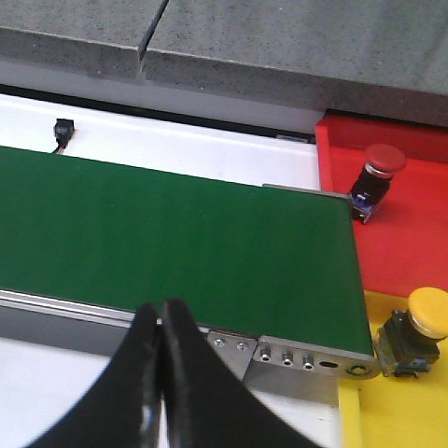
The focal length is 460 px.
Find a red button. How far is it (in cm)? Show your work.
Position in the image: (385, 158)
Opposite edges: (367, 158), (405, 158)
Size in pixels = 405 - 367 = 38 px
Physical size ≈ 3.5 cm
Depth = focal length × physical size / size in pixels = 460 × 3.5 / 38 = 42.4 cm
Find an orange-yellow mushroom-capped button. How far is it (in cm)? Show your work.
Position in the image: (432, 305)
Opposite edges: (433, 287), (433, 332)
Size in pixels = 332 - 287 = 45 px
Physical size ≈ 3.3 cm
Depth = focal length × physical size / size in pixels = 460 × 3.3 / 45 = 33.7 cm
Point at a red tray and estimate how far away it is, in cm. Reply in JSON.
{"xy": [407, 246], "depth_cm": 46.0}
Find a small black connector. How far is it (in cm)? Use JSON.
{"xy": [64, 126], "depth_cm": 54.4}
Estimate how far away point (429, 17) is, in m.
0.621
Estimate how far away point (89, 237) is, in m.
0.357
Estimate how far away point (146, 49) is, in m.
0.521
